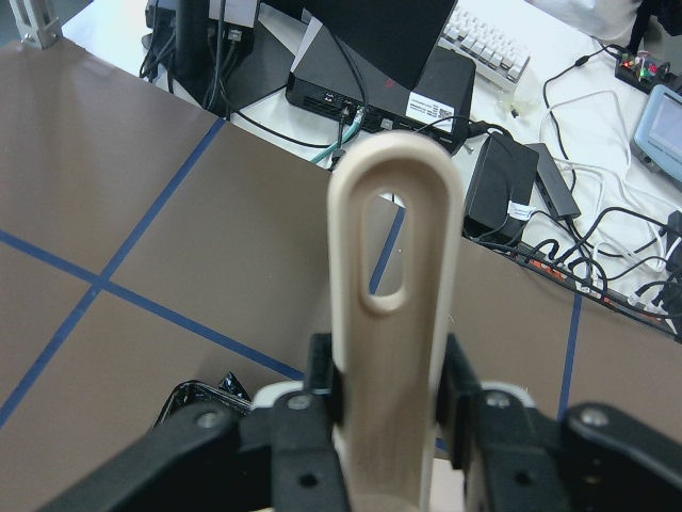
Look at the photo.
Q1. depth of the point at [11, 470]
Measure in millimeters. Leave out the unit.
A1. 381

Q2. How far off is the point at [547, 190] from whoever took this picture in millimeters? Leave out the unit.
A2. 744

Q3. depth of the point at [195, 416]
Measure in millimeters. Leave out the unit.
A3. 102

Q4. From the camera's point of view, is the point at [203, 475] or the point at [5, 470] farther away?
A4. point at [5, 470]

